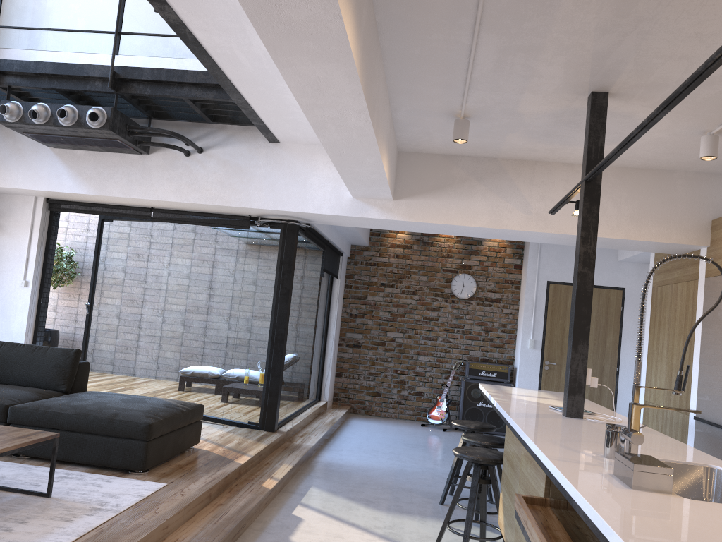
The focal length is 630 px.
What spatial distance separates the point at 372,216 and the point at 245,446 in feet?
7.37

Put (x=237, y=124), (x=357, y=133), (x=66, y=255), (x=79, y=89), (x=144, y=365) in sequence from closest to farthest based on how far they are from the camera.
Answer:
1. (x=357, y=133)
2. (x=79, y=89)
3. (x=237, y=124)
4. (x=144, y=365)
5. (x=66, y=255)

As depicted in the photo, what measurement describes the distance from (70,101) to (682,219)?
5459 millimetres

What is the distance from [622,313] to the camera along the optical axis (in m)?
8.24

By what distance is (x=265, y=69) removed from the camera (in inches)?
156

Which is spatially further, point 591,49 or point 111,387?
point 111,387

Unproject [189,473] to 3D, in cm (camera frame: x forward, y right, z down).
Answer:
(424, -116, 130)

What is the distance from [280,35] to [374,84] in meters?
0.98

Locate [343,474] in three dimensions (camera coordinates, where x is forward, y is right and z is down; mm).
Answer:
(5445, -150, 1688)

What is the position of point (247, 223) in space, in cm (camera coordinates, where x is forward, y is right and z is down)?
(612, -111, -56)

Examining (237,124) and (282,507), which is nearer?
(282,507)

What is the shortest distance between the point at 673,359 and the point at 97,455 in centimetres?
489

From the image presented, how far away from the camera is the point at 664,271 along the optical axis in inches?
243

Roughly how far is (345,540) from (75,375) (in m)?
2.59

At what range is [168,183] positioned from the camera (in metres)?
5.74

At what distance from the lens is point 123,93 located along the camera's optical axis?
5.14 m

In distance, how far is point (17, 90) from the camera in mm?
5427

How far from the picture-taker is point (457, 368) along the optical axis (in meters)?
8.74

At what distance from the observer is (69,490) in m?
3.60

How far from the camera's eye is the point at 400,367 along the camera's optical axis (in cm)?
895

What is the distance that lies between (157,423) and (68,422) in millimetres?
572

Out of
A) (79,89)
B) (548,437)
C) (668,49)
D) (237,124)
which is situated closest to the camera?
(548,437)

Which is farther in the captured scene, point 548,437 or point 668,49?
point 668,49
